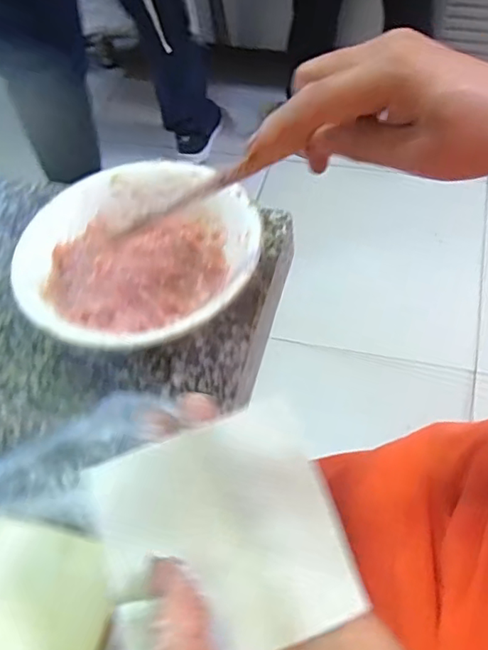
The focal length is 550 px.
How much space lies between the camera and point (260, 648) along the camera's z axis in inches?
7.21

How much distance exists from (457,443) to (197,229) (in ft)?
1.003

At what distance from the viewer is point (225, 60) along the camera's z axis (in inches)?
66.95

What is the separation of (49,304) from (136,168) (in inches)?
4.52

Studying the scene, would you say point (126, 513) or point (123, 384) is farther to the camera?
point (123, 384)

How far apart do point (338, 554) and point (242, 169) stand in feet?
0.639

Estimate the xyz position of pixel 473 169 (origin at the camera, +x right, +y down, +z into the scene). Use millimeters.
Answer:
(115, -77, 267)

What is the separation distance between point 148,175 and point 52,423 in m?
0.172

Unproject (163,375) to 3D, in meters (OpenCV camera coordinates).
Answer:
(-0.048, 0.032, 0.350)

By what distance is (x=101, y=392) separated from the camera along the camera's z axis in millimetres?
348

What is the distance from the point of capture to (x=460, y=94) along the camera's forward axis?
0.246 m

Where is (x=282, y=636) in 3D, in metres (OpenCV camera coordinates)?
(0.013, 0.105, 0.184)

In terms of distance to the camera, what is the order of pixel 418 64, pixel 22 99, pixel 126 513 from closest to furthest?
pixel 126 513 < pixel 418 64 < pixel 22 99

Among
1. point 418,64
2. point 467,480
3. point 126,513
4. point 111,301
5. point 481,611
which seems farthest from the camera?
point 467,480

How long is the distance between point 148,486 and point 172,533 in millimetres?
19

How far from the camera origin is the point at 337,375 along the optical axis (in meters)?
1.223

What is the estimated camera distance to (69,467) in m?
0.319

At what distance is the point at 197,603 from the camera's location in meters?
0.170

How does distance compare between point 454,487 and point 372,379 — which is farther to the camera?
point 372,379

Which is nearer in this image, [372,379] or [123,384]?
[123,384]

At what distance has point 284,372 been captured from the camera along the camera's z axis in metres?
1.232

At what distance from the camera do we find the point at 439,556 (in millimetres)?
438
